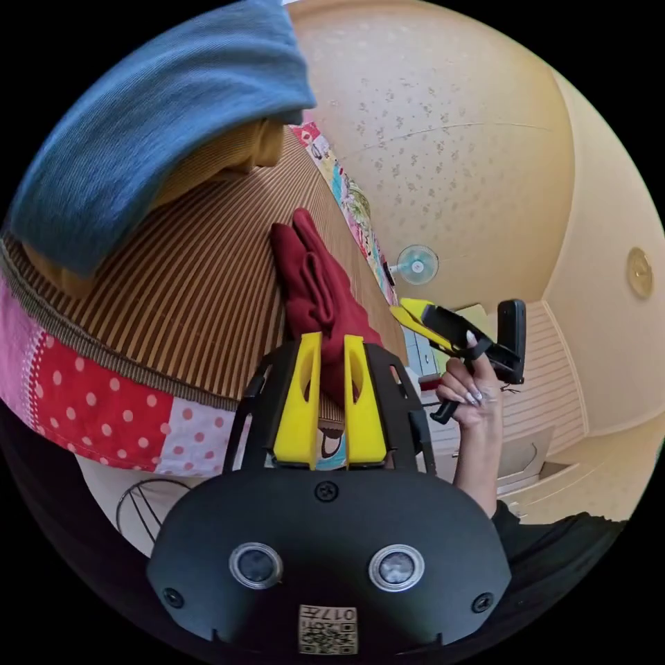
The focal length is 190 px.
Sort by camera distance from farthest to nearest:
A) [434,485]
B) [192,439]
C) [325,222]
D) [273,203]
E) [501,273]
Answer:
[501,273], [325,222], [273,203], [192,439], [434,485]

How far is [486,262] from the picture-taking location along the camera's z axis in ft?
6.596

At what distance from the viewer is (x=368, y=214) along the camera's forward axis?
1.403 metres

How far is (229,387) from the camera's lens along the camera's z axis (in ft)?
0.576

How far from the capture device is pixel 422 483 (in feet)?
0.154

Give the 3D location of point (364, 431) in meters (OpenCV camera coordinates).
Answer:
(0.011, 0.036, 0.070)

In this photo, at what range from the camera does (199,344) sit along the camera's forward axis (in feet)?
0.510

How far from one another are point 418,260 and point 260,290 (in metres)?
1.919

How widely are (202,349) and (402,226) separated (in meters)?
2.164

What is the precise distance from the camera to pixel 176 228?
5.72 inches

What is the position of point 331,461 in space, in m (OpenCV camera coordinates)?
(-0.007, 0.235, 0.335)

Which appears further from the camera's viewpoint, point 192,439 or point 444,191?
point 444,191

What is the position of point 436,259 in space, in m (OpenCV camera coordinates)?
(1.006, -0.797, 1.687)

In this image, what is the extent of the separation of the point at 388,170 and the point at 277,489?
2.010 metres

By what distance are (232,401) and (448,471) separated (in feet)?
8.814

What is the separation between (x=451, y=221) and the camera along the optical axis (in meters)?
1.629

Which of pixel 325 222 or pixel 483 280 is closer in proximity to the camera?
pixel 325 222

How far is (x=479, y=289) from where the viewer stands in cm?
246.2

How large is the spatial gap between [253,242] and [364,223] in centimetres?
130.3

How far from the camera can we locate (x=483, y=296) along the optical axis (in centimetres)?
258.1

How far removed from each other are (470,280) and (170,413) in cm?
317.1

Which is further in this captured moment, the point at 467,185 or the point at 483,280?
the point at 483,280

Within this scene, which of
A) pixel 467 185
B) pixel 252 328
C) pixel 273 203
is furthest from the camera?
pixel 467 185
